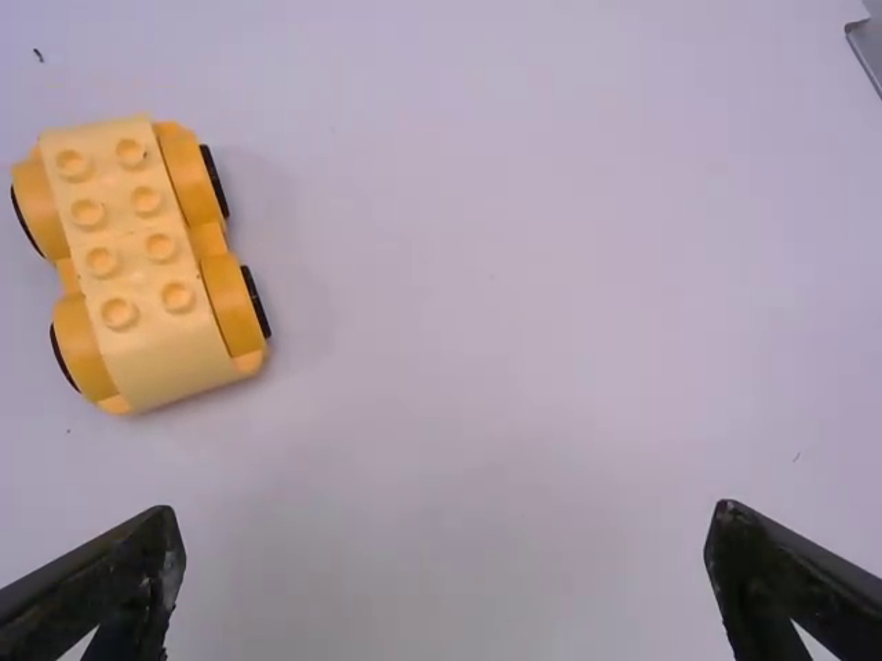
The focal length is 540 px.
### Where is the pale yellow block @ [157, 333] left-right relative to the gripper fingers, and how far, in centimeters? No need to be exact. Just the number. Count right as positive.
-8

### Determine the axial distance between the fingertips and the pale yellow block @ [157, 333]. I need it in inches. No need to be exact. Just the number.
3

